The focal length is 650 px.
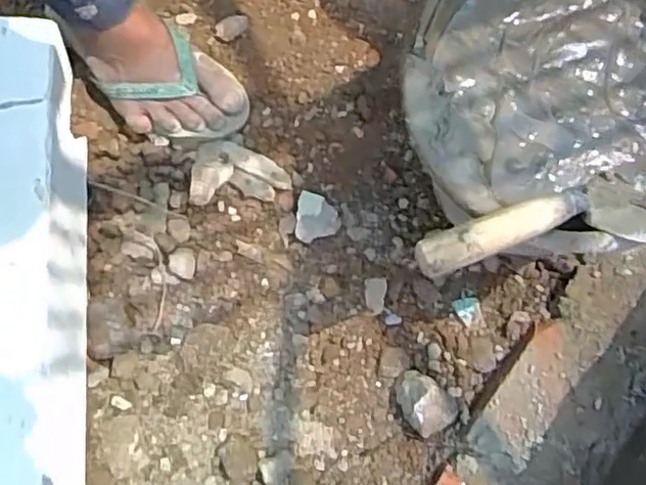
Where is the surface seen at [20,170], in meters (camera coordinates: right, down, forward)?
(-0.277, -0.066, 0.593)

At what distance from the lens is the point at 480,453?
0.651 meters

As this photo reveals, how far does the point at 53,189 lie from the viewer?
0.596 metres

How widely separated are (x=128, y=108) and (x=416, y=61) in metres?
0.341

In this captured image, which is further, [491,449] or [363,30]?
[363,30]

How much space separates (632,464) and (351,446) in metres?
0.275

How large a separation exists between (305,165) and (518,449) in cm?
38.0

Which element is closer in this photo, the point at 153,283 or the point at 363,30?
the point at 153,283

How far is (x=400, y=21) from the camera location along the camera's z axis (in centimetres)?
78.6

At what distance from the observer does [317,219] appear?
72.3 centimetres

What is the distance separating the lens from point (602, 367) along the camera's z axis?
2.168ft

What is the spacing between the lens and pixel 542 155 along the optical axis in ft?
1.925

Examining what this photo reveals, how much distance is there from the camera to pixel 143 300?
2.291 feet

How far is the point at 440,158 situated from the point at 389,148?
23.6 centimetres

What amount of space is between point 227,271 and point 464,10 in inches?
14.26

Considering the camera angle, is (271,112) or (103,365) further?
(271,112)

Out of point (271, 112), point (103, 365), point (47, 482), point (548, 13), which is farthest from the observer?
point (271, 112)

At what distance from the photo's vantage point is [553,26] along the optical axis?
23.95 inches

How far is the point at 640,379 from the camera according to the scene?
0.660m

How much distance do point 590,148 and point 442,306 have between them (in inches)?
9.09

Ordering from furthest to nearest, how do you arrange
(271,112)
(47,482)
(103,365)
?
(271,112)
(103,365)
(47,482)

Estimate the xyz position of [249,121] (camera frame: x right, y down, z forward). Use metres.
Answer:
(-0.084, -0.140, 0.746)

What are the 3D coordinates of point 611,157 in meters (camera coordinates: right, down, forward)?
(0.262, -0.077, 0.586)
